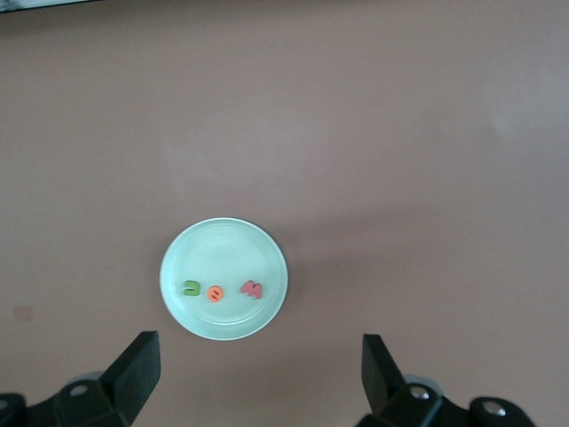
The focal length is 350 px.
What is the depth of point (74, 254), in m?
0.552
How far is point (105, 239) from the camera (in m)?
0.552
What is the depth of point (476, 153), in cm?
56.7
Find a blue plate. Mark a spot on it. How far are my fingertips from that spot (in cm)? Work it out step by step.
Where the fingertips would meet: pixel (264, 340), depth ~ 16.4 cm
Blue plate: pixel (224, 253), depth ~ 55.9 cm
Ahead = object depth - fingertip depth = 55.9 - 16.4 = 39.5 cm
Right of the fingertips ~ -9.0 cm
Down from the fingertips ~ 0.2 cm
Total distance = sqrt(ahead**2 + right**2 + down**2) = sqrt(39.5**2 + (-9.0)**2 + 0.2**2) = 40.5 cm
